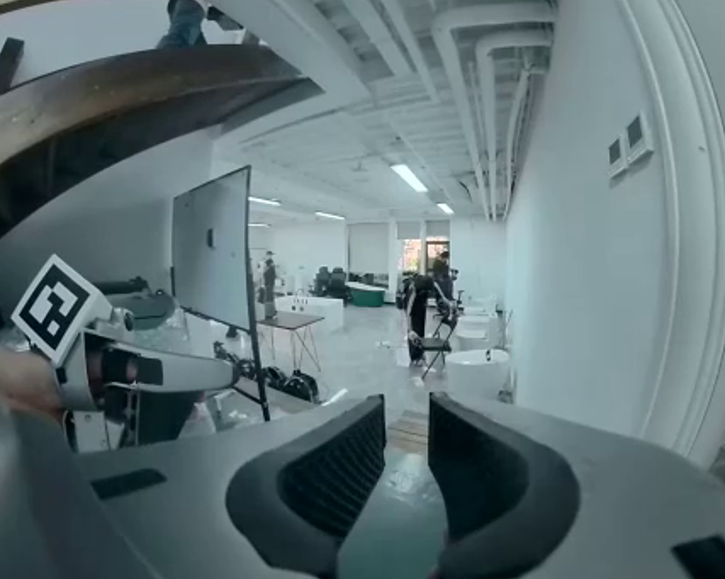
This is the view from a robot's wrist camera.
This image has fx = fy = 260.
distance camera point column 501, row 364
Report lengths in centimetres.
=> 233.7cm from the camera.
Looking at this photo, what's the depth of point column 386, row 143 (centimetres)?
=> Roughly 264.3cm from the viewpoint.
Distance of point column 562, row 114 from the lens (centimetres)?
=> Somewhere near 74.2cm.
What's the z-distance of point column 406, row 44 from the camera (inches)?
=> I'd estimate 36.5in.
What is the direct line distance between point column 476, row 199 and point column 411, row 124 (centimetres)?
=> About 175.7cm, straight-line.
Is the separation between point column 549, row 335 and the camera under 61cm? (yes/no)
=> no
